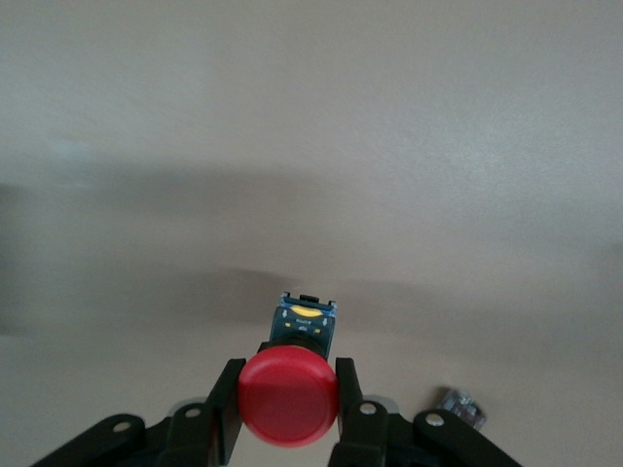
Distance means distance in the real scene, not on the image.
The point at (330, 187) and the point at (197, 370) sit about 16.6 cm from each other.
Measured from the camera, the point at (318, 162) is 24.8 cm away.
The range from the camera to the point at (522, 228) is 25.5 cm.
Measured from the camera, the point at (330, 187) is 25.1 cm away.
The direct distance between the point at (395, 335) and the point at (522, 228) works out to 11.4 cm.
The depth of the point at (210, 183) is 25.2 cm.
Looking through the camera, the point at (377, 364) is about 27.5 cm away.
